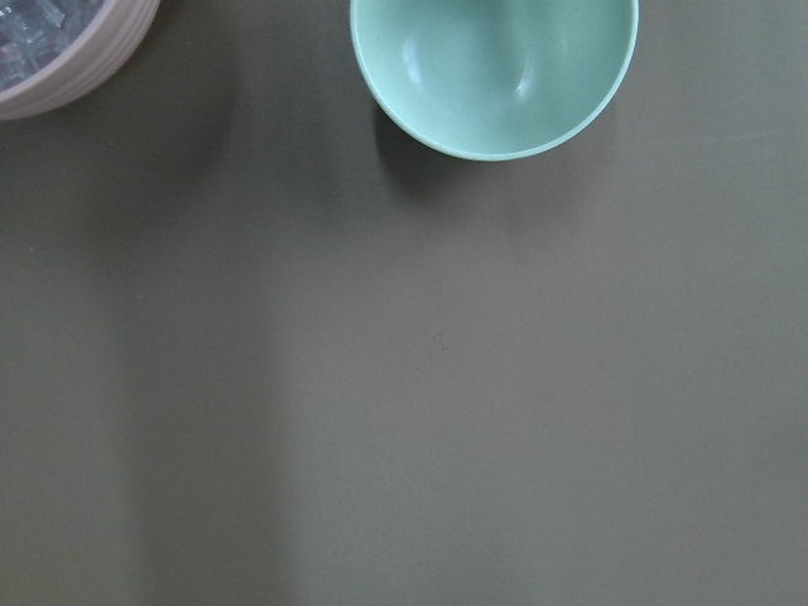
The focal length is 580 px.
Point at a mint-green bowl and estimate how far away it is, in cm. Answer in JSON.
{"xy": [484, 78], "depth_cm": 32.7}
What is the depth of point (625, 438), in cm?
34.8
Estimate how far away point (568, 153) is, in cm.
33.6
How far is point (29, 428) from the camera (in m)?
0.341
